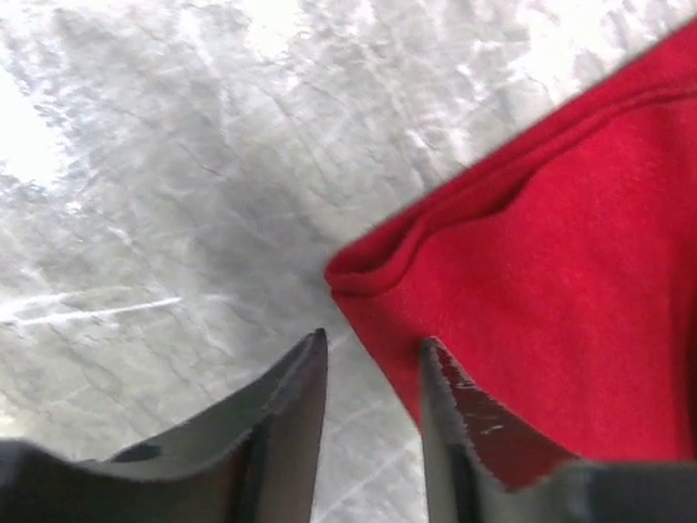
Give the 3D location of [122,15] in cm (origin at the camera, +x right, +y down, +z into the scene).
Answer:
(-4.7, -5.1, 12.5)

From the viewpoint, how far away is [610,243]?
0.563 ft

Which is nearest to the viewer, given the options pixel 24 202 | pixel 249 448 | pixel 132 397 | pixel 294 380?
pixel 249 448

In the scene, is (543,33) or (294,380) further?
(543,33)

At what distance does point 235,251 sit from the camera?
0.484 ft

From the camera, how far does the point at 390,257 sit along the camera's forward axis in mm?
154

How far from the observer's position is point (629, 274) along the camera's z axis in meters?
0.178

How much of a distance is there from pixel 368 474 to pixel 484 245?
82 mm

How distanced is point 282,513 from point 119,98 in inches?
3.67

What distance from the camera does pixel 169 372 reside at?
15.4 centimetres

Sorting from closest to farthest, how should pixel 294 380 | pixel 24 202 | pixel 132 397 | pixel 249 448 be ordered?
pixel 249 448
pixel 294 380
pixel 24 202
pixel 132 397

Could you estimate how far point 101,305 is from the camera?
0.144 m

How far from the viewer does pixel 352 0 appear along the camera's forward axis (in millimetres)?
135

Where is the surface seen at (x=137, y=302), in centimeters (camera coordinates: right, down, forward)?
(-5.1, 1.0, 14.6)

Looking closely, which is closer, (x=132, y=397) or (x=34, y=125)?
(x=34, y=125)

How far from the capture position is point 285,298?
15.5 centimetres

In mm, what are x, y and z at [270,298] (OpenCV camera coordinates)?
(-20, 10, 154)

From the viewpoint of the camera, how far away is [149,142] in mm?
135

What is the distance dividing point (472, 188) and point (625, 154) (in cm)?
4.9

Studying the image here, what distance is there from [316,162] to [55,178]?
5.8 cm

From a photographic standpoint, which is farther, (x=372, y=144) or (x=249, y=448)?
(x=372, y=144)

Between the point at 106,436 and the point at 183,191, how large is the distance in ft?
0.226

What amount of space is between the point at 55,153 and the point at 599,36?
138mm
